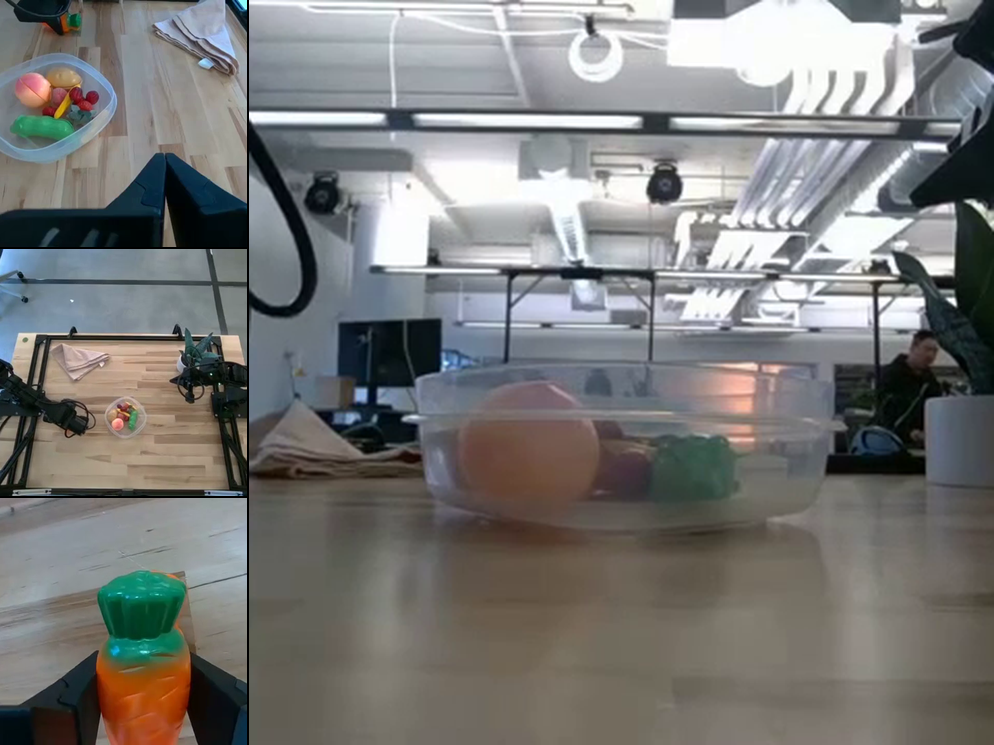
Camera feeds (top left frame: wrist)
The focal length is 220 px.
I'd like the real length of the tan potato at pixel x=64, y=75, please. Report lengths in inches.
2.1 in end to end.

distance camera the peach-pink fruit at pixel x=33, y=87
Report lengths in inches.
12.4 in from the camera.

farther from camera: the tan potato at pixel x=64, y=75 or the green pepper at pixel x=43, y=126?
Farther: the tan potato

